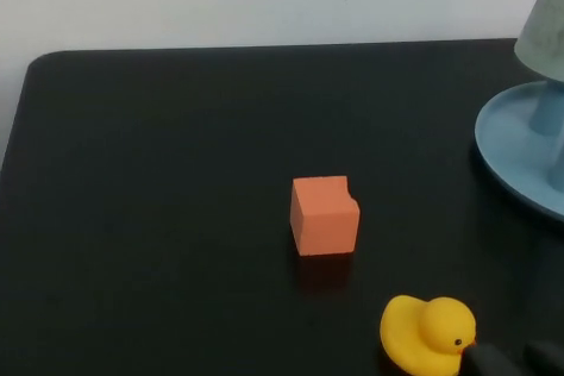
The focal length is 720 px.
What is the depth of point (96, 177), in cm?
56.1
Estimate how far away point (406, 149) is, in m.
0.601
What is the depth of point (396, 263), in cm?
49.4
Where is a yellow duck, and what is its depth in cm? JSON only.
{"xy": [427, 336], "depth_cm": 40.9}
